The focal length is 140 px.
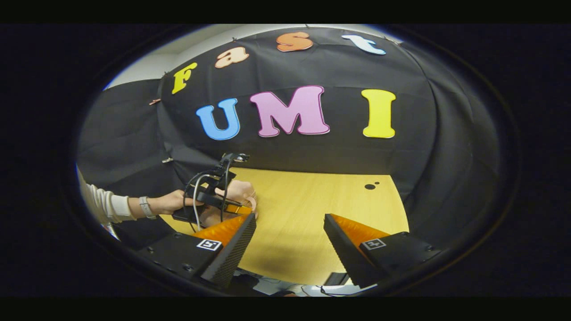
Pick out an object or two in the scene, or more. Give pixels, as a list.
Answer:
- suitcase (238, 189)

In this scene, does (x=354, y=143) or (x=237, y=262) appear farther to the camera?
(x=354, y=143)

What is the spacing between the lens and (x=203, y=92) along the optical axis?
1.895 feet

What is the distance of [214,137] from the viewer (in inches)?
31.88

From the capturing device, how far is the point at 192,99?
60.1 centimetres

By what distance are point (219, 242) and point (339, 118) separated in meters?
0.658

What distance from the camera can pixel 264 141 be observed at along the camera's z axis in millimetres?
755

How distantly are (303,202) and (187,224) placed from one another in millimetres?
608

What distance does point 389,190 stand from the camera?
0.557 meters

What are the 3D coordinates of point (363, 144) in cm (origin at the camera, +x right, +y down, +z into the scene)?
(39.9, -15.7, 59.2)

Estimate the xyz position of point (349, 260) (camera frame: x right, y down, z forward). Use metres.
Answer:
(0.050, 0.080, 0.073)

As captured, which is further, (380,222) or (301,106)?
(301,106)

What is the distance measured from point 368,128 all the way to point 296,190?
51.8 centimetres

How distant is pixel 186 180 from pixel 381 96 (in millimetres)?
1495

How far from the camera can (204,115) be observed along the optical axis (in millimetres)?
690

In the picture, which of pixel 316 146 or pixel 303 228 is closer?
pixel 303 228

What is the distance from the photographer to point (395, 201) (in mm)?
474

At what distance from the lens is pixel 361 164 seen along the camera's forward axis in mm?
675
